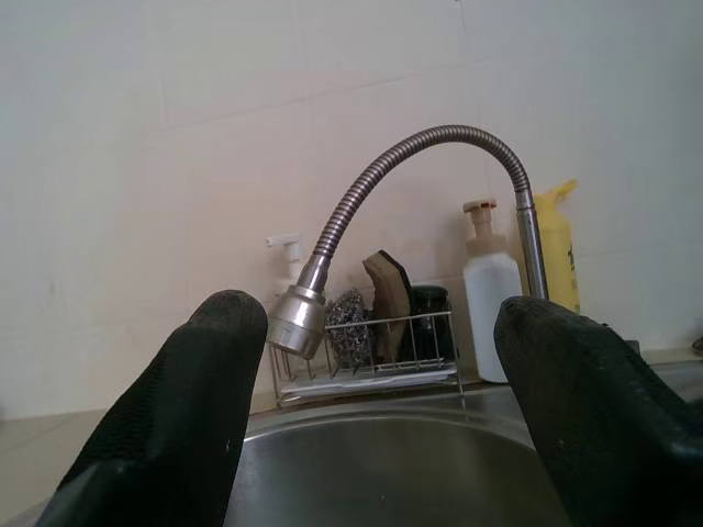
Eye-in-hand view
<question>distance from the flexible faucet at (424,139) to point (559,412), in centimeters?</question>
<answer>33.0 cm</answer>
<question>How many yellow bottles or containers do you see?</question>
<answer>There is one yellow container.</answer>
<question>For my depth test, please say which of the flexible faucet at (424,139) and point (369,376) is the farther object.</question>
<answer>point (369,376)</answer>
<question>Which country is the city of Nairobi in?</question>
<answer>Nairobi is in Kenya.</answer>
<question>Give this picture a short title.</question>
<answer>Gripper at the Kitchen Sink.</answer>
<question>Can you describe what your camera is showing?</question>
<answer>Two dark gripper fingers reach toward a metal sink with a bendy silver faucet, behind which are a wire rack of scrubbers and some bottles against a pale tiled wall.</answer>
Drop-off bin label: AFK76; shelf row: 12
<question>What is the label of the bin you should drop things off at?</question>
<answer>AFK76</answer>
